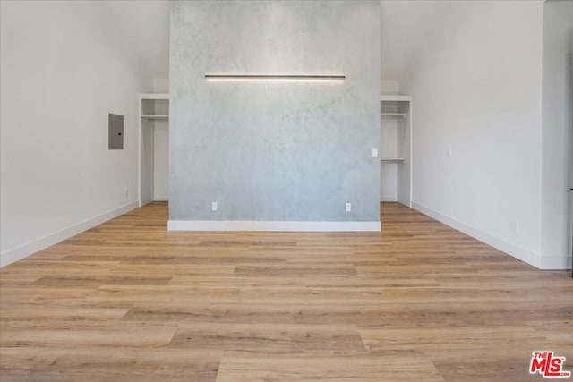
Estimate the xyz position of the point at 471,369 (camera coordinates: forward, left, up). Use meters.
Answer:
(1.88, -0.94, -0.91)

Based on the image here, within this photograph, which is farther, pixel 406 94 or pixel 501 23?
pixel 406 94

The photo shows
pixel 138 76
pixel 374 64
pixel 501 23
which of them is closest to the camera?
pixel 501 23

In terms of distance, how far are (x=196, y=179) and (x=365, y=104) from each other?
2.72 metres

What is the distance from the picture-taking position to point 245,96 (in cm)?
541

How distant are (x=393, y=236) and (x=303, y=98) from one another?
2.35 m

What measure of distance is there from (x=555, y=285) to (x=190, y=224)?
4.39 m

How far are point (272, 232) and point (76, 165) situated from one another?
2.82m

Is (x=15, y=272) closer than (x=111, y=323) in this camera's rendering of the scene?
No

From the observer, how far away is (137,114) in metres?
7.43

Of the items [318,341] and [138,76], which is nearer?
[318,341]

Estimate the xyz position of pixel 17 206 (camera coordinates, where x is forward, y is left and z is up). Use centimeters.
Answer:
(377, 274, -16)

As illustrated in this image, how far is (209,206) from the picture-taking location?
548 cm

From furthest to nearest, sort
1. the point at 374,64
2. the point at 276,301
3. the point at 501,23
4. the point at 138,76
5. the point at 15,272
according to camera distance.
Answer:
the point at 138,76, the point at 374,64, the point at 501,23, the point at 15,272, the point at 276,301

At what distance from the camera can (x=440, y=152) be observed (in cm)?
621

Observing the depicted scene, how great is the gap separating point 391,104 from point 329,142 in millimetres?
3724

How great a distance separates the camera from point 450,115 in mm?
5703

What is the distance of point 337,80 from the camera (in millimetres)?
5387

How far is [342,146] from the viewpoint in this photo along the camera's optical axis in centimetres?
542

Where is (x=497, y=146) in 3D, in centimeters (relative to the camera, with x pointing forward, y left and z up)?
(436, -249, 53)

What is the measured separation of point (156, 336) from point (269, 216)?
3.36m

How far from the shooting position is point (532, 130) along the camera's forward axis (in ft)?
12.1

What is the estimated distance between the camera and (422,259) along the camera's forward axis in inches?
156
